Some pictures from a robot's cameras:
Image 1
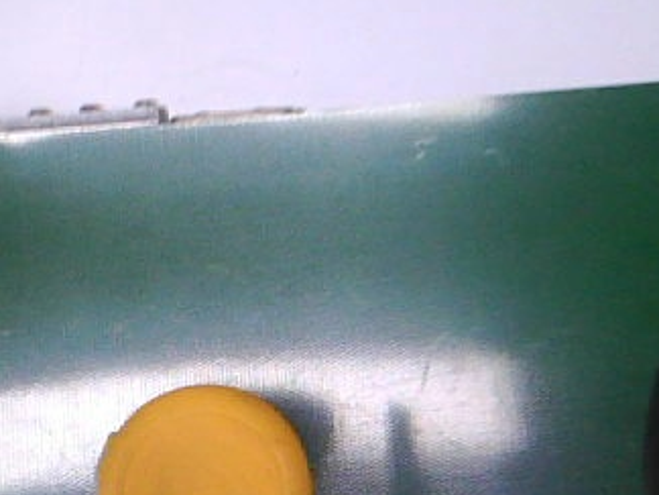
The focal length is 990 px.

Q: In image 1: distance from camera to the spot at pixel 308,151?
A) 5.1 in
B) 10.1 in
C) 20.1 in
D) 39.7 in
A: B
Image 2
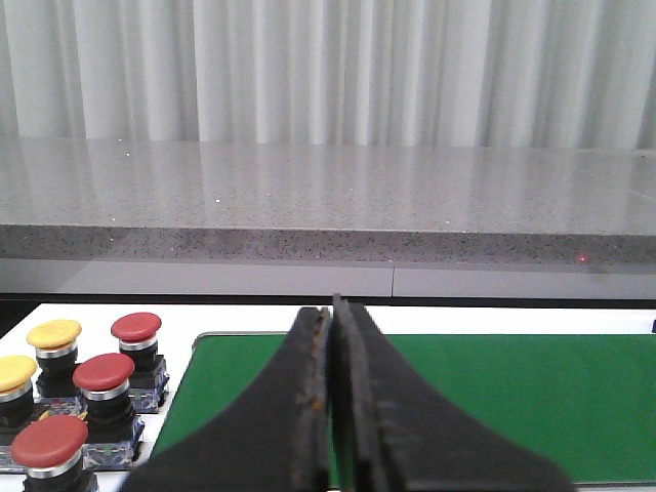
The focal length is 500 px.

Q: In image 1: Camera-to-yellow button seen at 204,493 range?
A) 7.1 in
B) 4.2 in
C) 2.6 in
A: A
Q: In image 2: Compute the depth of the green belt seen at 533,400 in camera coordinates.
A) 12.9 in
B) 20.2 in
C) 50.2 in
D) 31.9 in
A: A
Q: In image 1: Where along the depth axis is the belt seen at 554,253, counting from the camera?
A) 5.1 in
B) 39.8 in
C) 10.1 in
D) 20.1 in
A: C
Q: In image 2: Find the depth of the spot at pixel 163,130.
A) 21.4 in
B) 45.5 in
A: B
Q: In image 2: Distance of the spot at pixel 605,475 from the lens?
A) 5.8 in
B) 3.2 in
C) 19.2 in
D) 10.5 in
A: D
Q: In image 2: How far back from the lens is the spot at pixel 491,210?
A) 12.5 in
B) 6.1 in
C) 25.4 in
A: C
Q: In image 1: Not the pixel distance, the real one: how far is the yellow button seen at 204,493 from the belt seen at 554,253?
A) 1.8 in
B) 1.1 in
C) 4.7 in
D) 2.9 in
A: C
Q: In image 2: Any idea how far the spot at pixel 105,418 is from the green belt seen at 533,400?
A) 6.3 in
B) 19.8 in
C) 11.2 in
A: C
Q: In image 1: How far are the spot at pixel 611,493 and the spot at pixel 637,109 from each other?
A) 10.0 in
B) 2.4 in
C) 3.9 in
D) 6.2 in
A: C
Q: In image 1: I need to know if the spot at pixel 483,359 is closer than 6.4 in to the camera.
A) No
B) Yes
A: A
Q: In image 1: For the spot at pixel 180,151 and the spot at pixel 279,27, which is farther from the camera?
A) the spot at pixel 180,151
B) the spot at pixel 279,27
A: B
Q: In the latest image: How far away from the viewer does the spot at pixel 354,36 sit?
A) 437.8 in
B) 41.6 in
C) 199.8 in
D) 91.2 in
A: B
